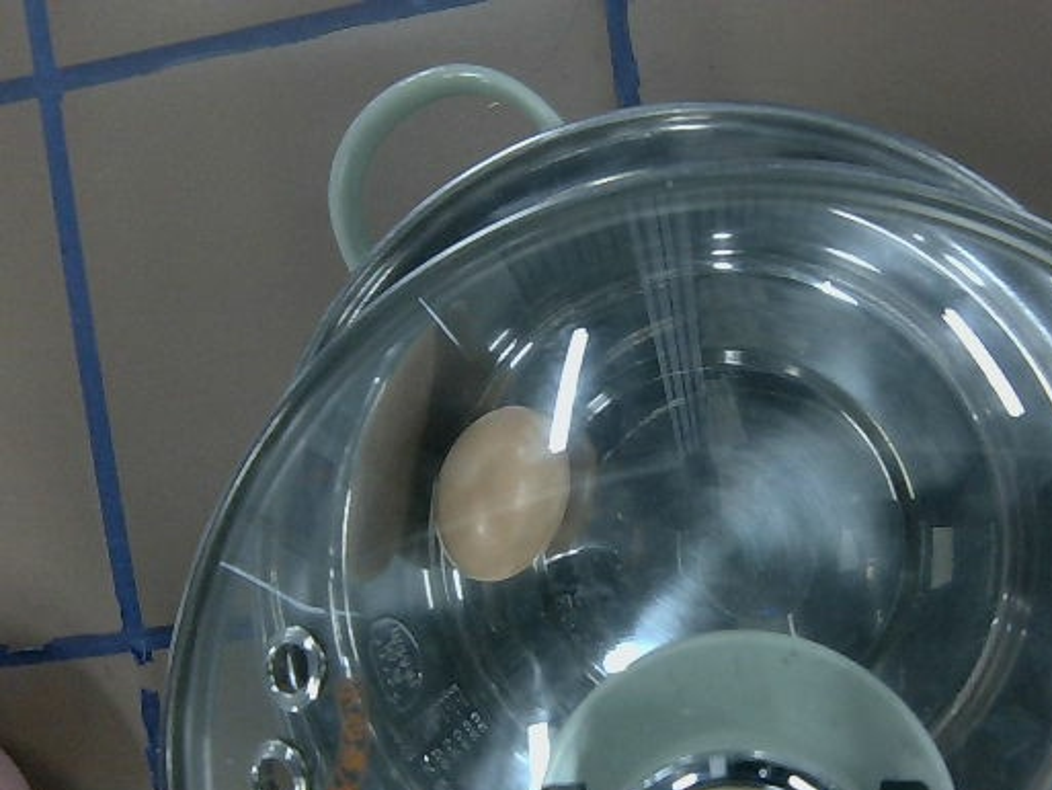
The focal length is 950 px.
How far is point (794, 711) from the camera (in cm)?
15.6
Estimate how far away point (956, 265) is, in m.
0.212
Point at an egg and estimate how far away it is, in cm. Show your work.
Location: (503, 483)
Opposite edges: (435, 493), (569, 493)
Apparent size = 569 - 435 = 134 px
True size ~ 3.6 cm
Depth = focal length * true size / apparent size = 950 * 3.6 / 134 = 25.5 cm
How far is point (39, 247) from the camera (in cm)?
40.5
